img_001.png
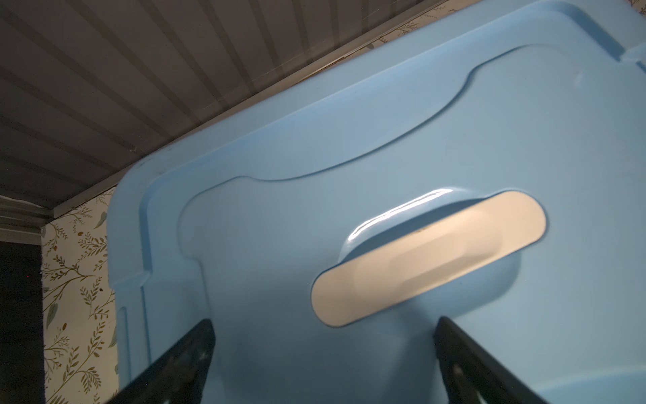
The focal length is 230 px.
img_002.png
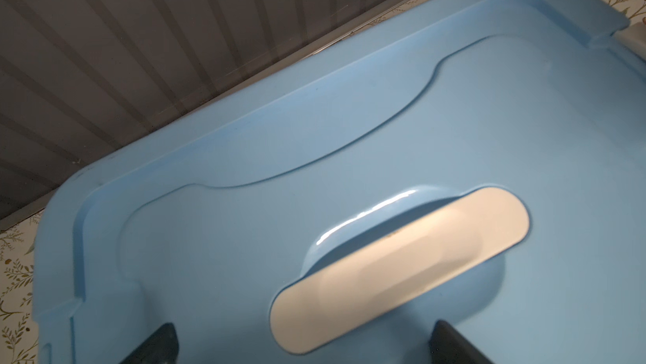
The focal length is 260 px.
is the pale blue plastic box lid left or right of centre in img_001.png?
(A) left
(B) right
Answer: B
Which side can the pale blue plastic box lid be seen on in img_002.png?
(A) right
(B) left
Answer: A
